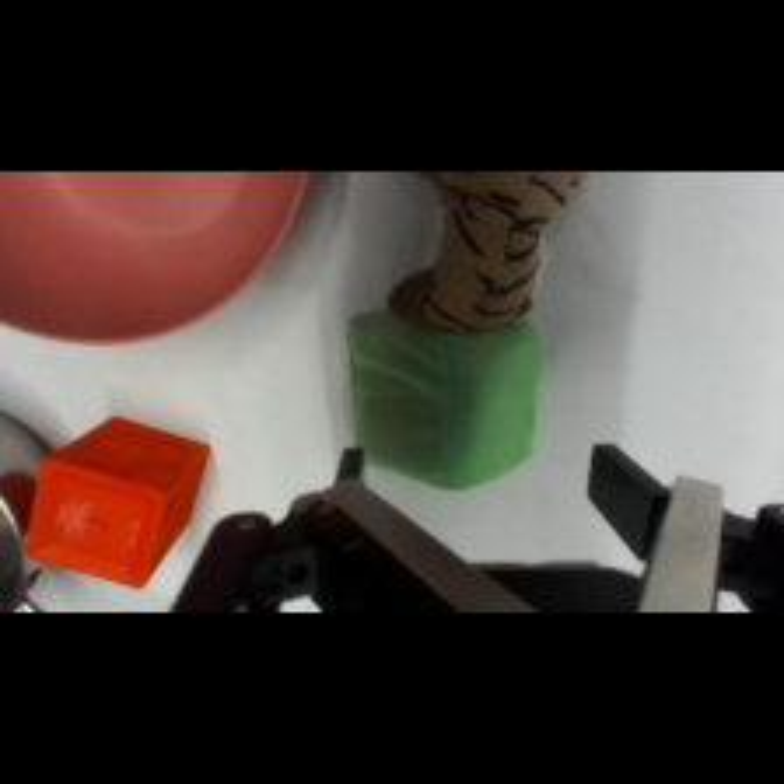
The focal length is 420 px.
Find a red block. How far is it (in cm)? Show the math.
Pixel: (113, 505)
Edge pixels: (93, 577), (135, 425)
Size in the image = sqrt((135 - 93)**2 + (577 - 425)**2) = 158 px
Physical size ~ 7.5 cm
Depth = focal length * physical size / size in the image = 420 * 7.5 / 158 = 19.9 cm
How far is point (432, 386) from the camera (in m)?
0.184
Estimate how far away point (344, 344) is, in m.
0.223
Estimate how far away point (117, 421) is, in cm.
22.7
